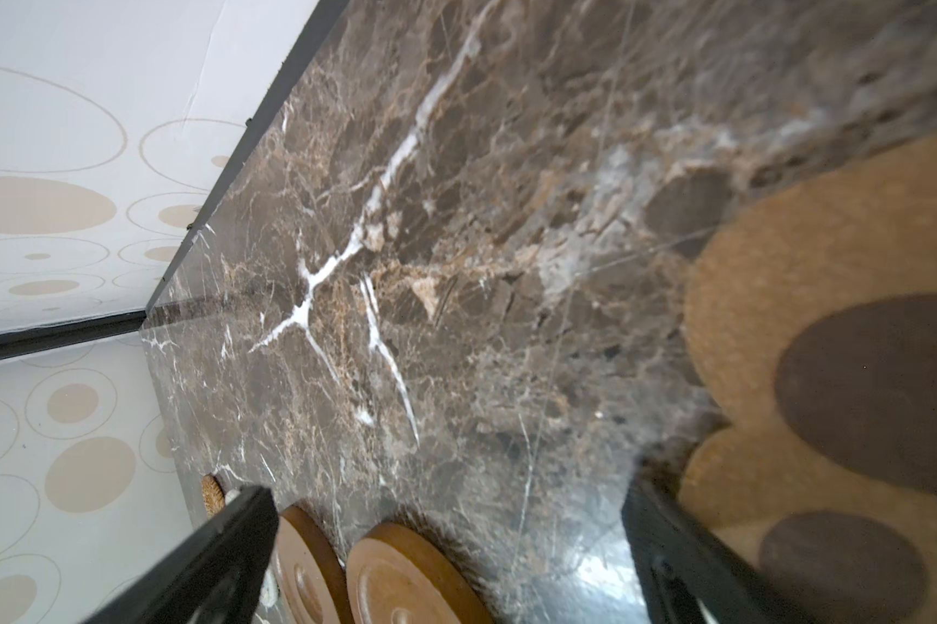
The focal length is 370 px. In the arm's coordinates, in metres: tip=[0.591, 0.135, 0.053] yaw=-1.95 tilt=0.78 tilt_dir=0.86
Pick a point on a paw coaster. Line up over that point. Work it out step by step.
Paw coaster: pixel (834, 367)
Spot straight below the gripper: (520, 441)
Offset right in the image: about 0.065 m
Offset up in the image: about 0.043 m
Image right, in the arm's axes = (cos(yaw), sin(yaw)) = (cos(-1.95), sin(-1.95)) = (-0.370, -0.929)
Image up, in the arm's axes = (-sin(yaw), cos(yaw)) = (0.929, -0.370)
Move = offset right * image right + offset up * image up = 0.065 * (-0.370, -0.929) + 0.043 * (0.929, -0.370) = (0.016, -0.076) m
Goal = tip + move = (0.591, 0.135) + (0.016, -0.076) = (0.607, 0.059) m
Length of the move = sqrt(0.016^2 + (-0.076)^2) = 0.078 m
Lined up to begin with (within 0.02 m)? 0.078 >= 0.02, so no
